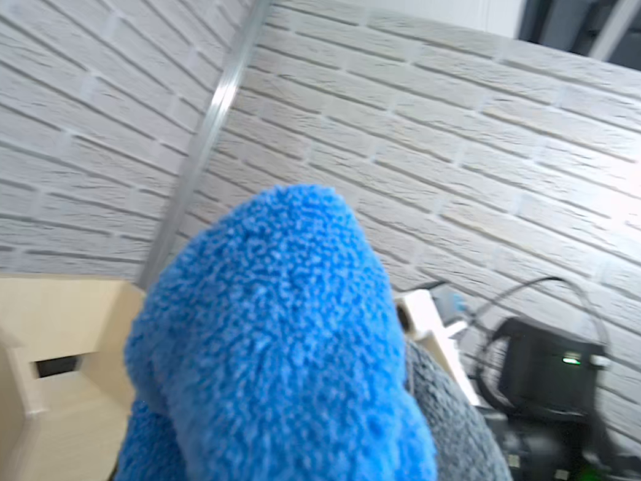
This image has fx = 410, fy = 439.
How far off is the surface at x=69, y=104 from whoever took this picture (centimetres)? No need to be exact. Digits only.
62
The surface at x=537, y=55 — depth (centimetres)? No need to be exact. Digits only.
71
Estimate depth: the surface at x=85, y=76. In centimetres, please. No need to be exact. Digits only.
62
From this vantage point, how far off is the surface at x=372, y=185 (centimetres)? No need to be exact. Digits only.
79
How far back from the lens is the surface at x=330, y=77 (centimetres)? No need to be exact. Digits only.
84
distance camera the surface at x=108, y=50
In centimetres, please. No need to be exact. Digits only.
64
Need depth of the surface at x=144, y=113 from the camera. In centimetres, please. No need to be exact. Digits only.
75
Please compute the straight-line distance between the surface at x=85, y=76 and the surface at x=144, y=113. In centimetres, please. No need to be exact. Digits only.
13
